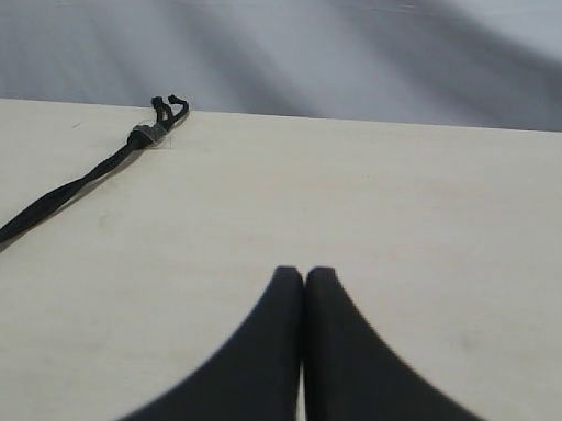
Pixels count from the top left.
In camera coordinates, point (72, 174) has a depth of 594mm.
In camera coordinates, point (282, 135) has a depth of 669mm.
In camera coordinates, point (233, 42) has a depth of 1006mm.
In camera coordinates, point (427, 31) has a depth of 907mm.
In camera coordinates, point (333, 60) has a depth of 974mm.
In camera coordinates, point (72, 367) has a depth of 368mm.
